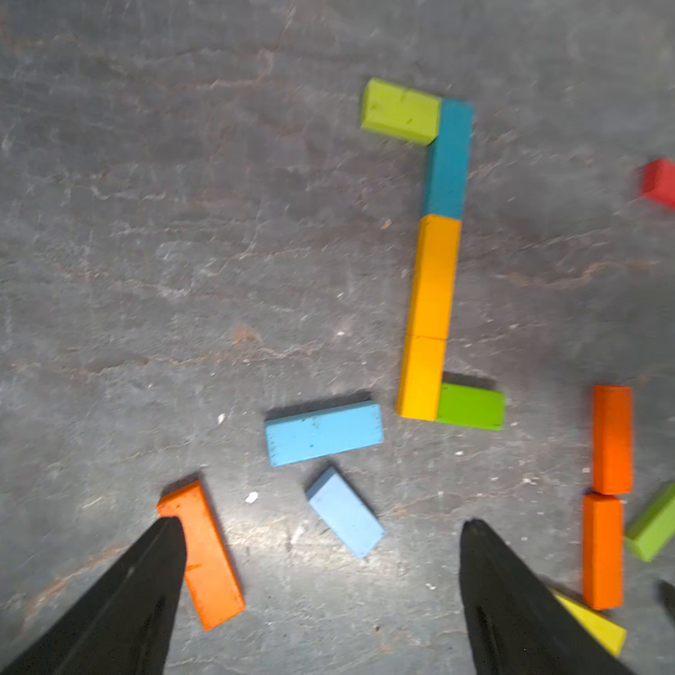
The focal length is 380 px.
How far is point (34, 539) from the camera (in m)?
0.245
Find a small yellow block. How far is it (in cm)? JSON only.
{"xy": [439, 230], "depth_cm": 29.9}
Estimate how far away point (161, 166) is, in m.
0.266
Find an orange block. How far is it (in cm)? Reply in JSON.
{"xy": [210, 575], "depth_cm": 25.4}
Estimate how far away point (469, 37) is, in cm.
32.3
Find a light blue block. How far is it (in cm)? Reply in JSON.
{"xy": [304, 437], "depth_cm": 27.2}
